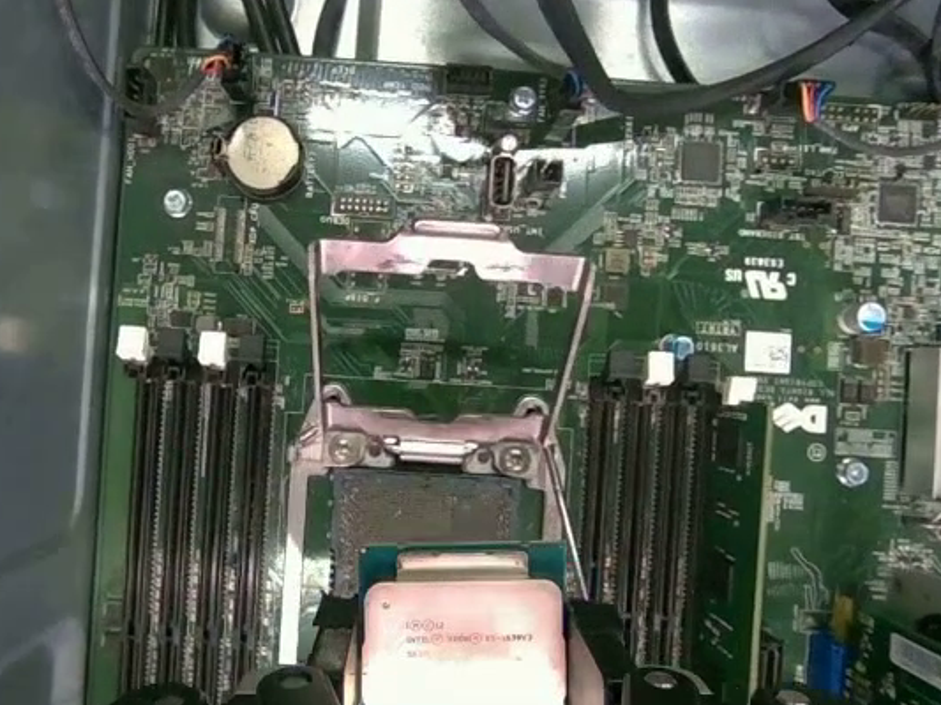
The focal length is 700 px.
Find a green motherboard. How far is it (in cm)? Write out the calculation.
Position in the image: (655, 318)
Edge pixels: (108, 381), (906, 381)
Size in the image = 906 - 108 = 798 px
Actual size: about 22.6 cm
Distance from the camera = focal length * actual size / size in the image = 700 * 22.6 / 798 = 19.8 cm
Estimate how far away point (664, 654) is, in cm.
19.4
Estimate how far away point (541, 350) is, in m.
0.20
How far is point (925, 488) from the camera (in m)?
0.19
